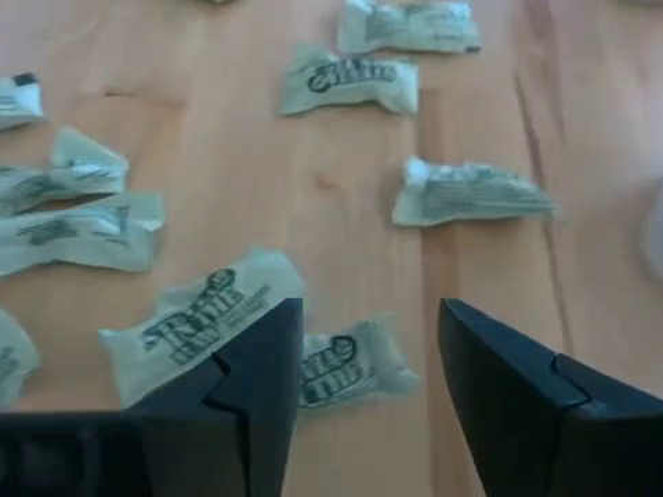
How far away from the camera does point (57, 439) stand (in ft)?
0.109

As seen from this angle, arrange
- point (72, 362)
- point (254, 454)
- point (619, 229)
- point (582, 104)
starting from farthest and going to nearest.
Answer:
point (582, 104) → point (619, 229) → point (72, 362) → point (254, 454)

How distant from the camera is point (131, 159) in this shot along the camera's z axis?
0.160 m

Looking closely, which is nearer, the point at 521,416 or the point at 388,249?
the point at 521,416

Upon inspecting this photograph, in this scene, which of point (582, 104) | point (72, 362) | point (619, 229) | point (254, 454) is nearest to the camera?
point (254, 454)

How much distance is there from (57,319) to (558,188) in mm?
172

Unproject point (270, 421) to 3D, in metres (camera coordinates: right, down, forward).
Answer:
(-0.010, 0.027, 0.071)

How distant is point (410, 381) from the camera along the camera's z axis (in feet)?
0.422

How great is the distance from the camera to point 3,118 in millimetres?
158

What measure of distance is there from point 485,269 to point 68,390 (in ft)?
0.426

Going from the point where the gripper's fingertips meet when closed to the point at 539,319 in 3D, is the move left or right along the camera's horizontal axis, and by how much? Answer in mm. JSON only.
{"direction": "right", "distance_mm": 53}

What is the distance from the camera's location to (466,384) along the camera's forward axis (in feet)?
0.300

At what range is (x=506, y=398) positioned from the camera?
7.6cm

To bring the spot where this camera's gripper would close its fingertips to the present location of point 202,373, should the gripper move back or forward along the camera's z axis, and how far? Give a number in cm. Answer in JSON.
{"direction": "back", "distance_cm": 4.0}

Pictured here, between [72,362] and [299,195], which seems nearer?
[72,362]

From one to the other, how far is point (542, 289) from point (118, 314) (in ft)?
0.436

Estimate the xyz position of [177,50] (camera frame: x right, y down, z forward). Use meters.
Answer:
(-0.063, -0.081, 0.184)

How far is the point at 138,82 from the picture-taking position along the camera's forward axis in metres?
0.176

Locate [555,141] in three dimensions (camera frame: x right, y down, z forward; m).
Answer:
(0.086, -0.041, 0.170)

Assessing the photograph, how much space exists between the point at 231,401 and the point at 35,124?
15.6 centimetres

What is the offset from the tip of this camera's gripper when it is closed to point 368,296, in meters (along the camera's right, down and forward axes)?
(-0.001, -0.003, 0.032)

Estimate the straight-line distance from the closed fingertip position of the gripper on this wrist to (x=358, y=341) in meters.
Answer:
0.017

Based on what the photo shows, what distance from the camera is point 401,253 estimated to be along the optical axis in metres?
0.148

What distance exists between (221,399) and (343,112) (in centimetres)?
13.5

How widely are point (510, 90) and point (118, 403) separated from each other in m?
0.179

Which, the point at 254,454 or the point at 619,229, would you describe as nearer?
the point at 254,454

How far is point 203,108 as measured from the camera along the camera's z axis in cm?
17.1
